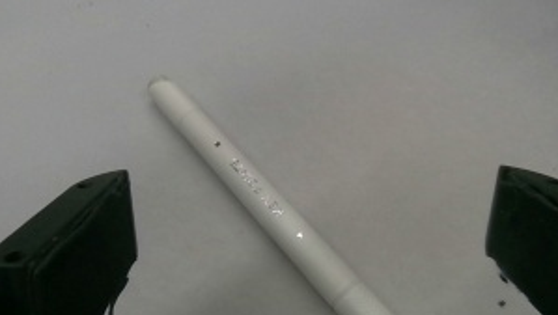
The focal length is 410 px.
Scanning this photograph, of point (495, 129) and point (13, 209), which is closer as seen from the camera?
point (13, 209)

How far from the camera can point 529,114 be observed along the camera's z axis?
7.28 inches

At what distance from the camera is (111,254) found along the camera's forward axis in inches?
3.16

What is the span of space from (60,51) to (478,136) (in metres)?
0.201

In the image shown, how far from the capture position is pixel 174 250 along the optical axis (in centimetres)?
14.4

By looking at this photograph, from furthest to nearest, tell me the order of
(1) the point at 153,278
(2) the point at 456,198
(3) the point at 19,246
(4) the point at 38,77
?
(4) the point at 38,77 > (2) the point at 456,198 > (1) the point at 153,278 > (3) the point at 19,246

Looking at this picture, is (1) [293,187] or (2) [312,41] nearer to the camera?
(1) [293,187]

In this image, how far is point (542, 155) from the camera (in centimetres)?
17.2

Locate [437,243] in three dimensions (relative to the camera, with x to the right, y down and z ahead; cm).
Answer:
(5.8, 3.1, 14.9)

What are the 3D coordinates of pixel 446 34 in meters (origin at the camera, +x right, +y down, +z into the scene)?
(0.088, -0.064, 0.214)

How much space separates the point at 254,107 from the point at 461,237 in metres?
0.099

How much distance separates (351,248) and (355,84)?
0.081m

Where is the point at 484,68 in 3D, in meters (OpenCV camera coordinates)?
(0.101, -0.044, 0.201)

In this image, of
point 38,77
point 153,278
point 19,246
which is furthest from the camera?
point 38,77

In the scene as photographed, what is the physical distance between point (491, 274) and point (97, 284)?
130 mm

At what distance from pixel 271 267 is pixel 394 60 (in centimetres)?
12.1

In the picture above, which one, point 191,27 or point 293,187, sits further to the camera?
point 191,27

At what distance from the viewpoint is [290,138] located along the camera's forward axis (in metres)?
0.173

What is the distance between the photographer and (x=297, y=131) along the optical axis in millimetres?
176

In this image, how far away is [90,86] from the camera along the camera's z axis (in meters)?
0.186

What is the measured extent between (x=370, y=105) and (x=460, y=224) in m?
0.064

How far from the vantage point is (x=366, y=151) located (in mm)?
171

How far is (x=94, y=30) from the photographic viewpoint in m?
0.208
